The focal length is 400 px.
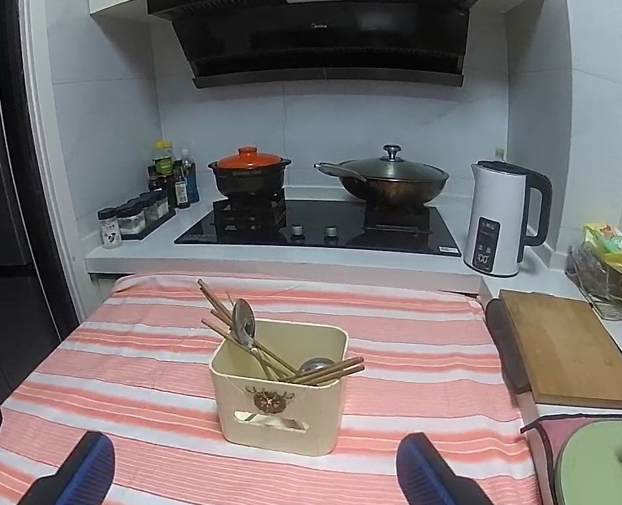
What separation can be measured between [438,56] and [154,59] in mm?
999

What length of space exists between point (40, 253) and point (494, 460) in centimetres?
115.0

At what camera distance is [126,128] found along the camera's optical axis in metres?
1.187

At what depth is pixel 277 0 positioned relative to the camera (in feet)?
3.225

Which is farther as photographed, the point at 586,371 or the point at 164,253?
the point at 164,253

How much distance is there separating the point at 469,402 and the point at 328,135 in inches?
41.25

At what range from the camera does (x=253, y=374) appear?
1.771 ft

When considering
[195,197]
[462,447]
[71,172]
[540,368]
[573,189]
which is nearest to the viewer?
[462,447]

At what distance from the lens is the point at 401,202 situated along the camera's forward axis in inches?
40.98

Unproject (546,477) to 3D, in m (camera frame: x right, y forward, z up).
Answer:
(0.302, 0.371, -0.252)

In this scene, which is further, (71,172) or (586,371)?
(71,172)

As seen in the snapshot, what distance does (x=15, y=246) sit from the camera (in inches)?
37.55

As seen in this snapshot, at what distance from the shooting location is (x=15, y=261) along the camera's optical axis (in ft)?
3.197

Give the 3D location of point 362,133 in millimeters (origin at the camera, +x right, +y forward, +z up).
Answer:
(185, 1347, 417)

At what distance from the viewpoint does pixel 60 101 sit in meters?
0.855

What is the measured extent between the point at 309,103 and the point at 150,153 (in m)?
0.590

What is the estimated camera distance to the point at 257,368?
0.541 meters

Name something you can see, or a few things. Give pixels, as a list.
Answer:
- chopsticks [218,312]
